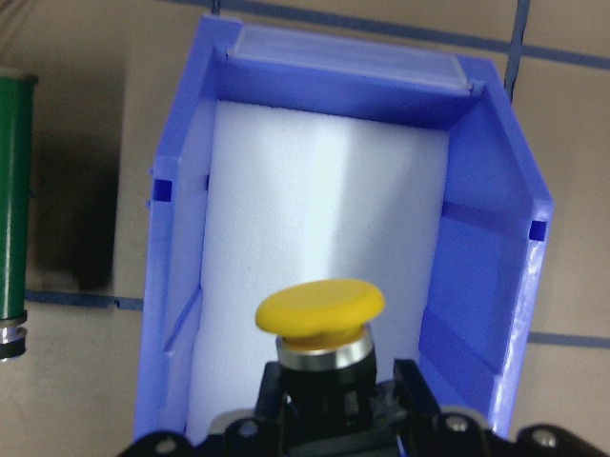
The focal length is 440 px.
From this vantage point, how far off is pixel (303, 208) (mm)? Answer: About 327 millimetres from the camera.
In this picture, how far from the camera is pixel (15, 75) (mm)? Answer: The camera is 263 millimetres from pixel (15, 75).
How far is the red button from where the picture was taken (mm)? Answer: I can't find the red button in this picture.
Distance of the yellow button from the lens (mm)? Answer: 140 millimetres.
